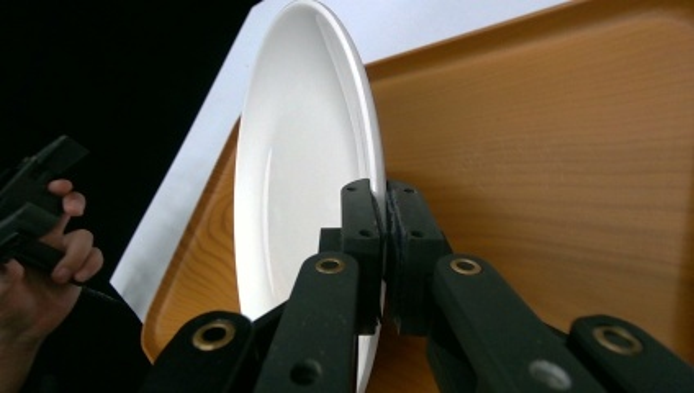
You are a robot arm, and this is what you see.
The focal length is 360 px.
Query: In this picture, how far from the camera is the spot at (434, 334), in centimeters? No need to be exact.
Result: 7
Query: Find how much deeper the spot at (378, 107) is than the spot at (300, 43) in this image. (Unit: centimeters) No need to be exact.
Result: 6
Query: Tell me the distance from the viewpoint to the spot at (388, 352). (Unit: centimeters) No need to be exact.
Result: 16
